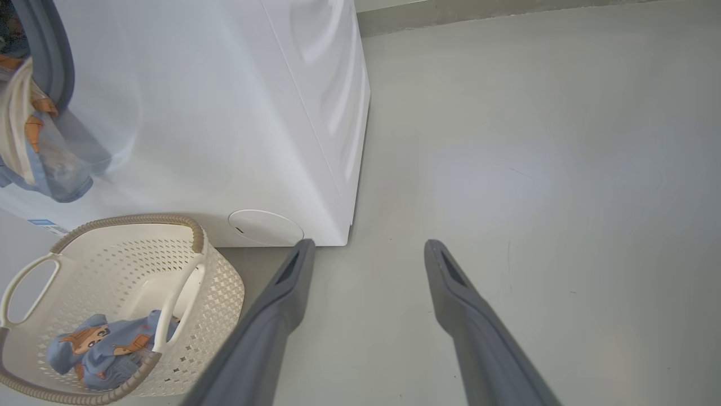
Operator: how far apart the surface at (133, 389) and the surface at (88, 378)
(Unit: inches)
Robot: 4.1 in.
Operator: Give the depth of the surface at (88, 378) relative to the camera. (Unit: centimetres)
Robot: 29.3 cm.
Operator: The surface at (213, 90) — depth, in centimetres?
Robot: 21.7 cm.
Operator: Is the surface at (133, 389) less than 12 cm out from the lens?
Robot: No.
